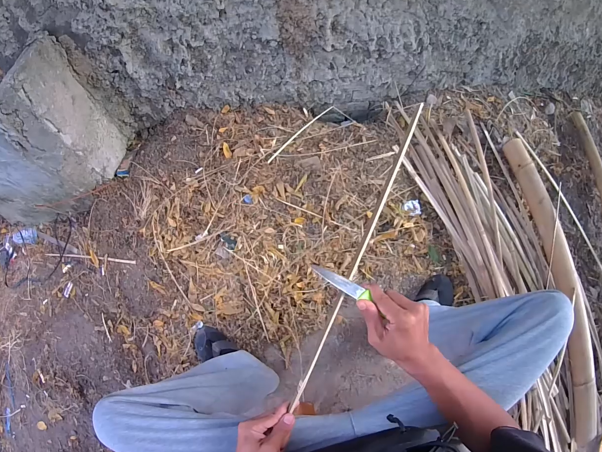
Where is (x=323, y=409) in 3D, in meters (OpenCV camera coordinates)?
(0.059, 0.489, 0.710)

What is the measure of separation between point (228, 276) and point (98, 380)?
607mm

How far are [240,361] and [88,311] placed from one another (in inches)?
22.27

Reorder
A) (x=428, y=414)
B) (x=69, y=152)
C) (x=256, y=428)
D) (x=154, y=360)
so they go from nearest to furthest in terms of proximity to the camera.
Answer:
1. (x=256, y=428)
2. (x=428, y=414)
3. (x=69, y=152)
4. (x=154, y=360)

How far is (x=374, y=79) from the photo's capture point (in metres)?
0.912

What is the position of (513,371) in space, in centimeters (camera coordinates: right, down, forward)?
(34.7, 24.0, 37.1)

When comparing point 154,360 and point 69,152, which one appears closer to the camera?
point 69,152

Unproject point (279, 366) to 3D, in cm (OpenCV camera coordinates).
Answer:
(-5.8, 38.4, 77.4)

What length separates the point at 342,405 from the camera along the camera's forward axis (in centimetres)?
70.9

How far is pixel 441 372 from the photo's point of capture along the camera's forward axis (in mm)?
367

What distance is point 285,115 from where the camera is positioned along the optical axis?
98.1 cm

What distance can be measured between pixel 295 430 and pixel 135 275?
691 mm

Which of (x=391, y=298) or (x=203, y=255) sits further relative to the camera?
(x=203, y=255)

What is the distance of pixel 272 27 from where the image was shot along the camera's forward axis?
70.0cm

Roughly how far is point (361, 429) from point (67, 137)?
0.975 m

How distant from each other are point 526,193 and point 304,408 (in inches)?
36.55

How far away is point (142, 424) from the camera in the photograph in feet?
1.175

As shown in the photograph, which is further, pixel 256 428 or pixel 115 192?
pixel 115 192

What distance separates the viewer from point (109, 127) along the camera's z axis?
2.809ft

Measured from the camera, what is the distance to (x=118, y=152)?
915 millimetres

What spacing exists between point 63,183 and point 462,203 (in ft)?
4.028

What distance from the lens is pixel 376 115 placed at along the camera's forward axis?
104.6 cm

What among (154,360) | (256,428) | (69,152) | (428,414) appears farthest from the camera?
(154,360)
